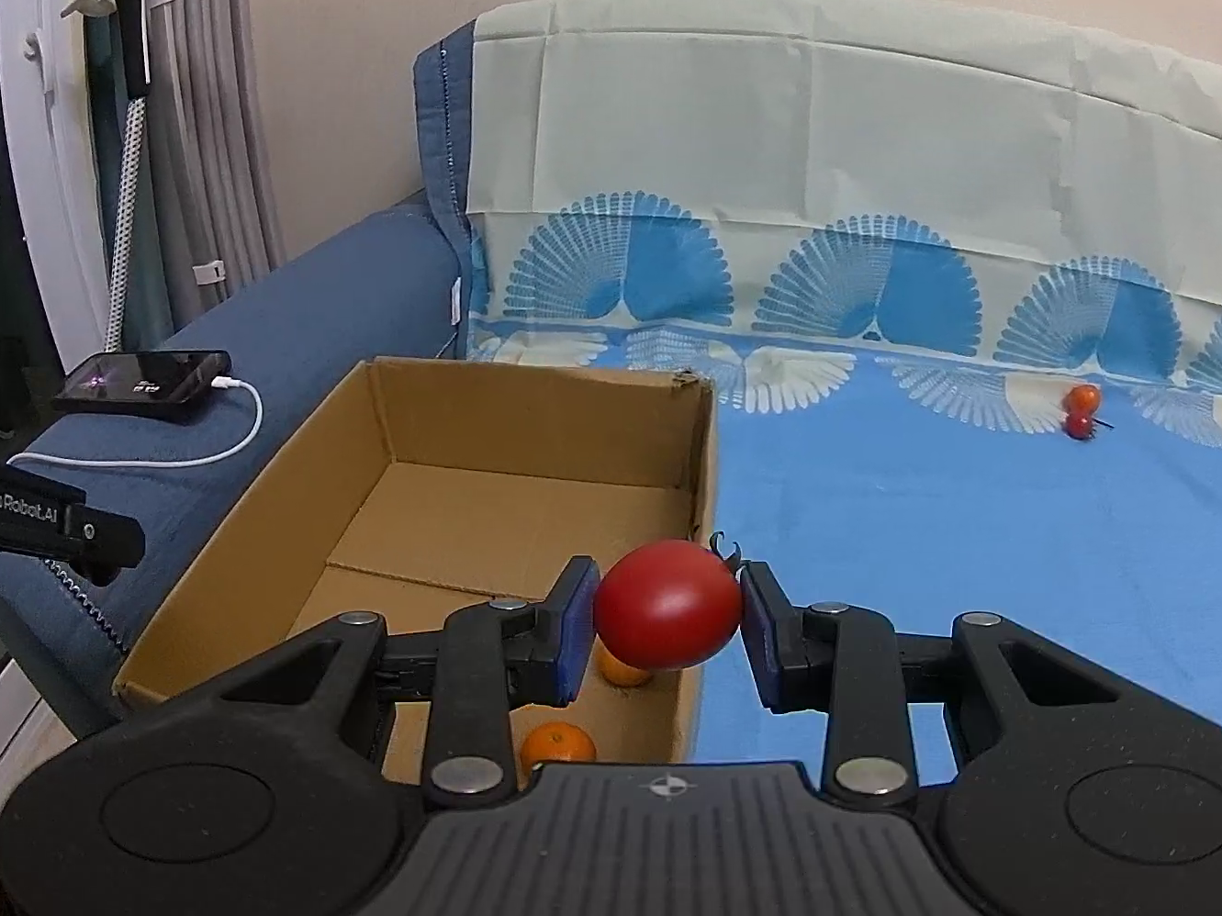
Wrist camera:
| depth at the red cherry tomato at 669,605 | 5 inches |
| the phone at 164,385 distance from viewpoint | 16 inches |
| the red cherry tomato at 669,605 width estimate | 1 inch |
